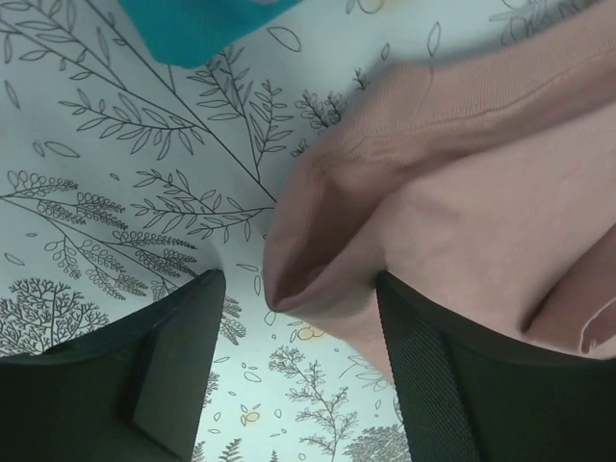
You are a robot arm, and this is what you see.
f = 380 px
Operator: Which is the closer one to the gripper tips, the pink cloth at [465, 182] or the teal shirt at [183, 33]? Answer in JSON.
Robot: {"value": "pink cloth"}
